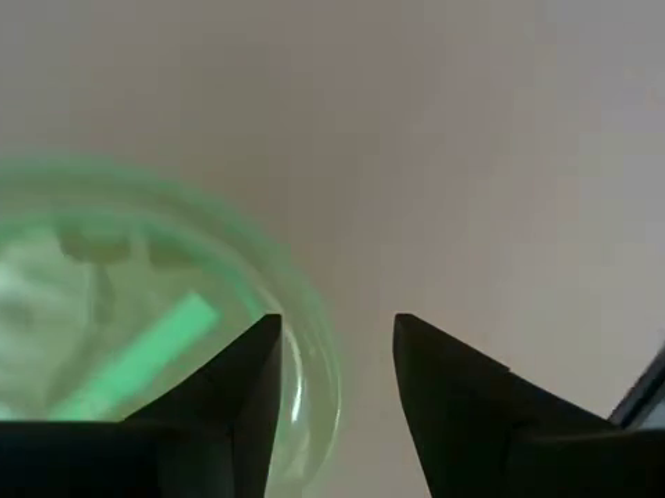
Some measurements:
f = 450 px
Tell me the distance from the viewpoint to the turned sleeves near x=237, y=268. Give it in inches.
I can't tell, because I don't see any turned sleeves.

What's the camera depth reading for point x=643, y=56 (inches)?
7 inches

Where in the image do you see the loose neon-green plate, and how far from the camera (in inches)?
x=85, y=325, 6 inches

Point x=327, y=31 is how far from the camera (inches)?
5 inches

